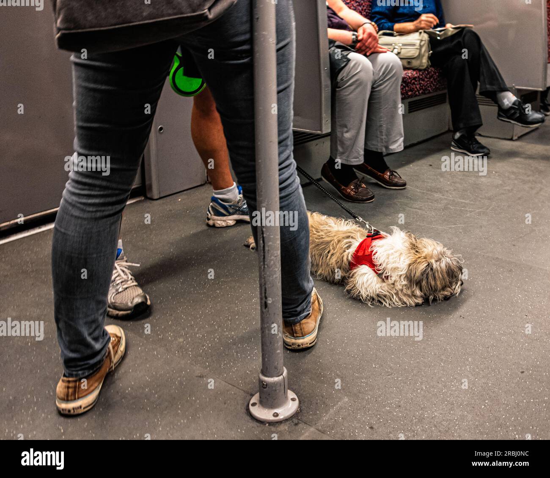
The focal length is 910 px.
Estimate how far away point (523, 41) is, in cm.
372.8
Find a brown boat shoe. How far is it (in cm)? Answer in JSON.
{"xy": [92, 383], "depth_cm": 201.2}
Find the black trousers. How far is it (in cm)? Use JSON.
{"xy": [466, 75], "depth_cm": 360.7}
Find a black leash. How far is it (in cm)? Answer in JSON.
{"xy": [333, 198], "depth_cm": 271.4}
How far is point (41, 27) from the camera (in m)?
2.69
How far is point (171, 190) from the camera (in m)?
3.13
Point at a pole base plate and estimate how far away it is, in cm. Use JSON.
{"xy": [274, 411], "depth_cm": 196.9}
